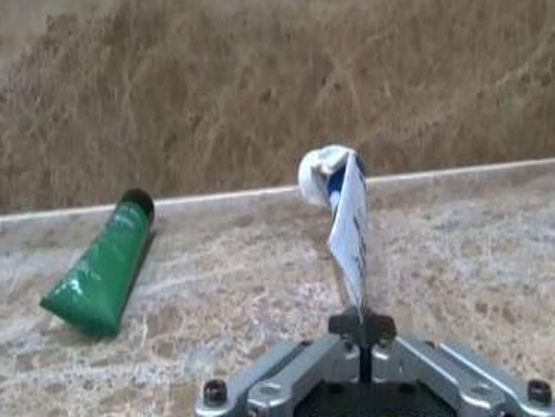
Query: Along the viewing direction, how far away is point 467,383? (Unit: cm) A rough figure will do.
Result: Approximately 14 cm.
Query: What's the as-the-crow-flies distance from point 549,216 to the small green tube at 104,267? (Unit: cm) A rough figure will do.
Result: Approximately 30 cm.
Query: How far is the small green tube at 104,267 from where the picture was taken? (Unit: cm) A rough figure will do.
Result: Approximately 28 cm.
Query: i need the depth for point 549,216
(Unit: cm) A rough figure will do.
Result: Approximately 33 cm.
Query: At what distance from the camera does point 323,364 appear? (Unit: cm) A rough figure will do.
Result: Approximately 17 cm.
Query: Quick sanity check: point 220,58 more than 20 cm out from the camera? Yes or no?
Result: Yes.
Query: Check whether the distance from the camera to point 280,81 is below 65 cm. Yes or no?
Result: Yes.
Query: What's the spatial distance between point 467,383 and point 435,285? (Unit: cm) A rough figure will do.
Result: Approximately 14 cm.
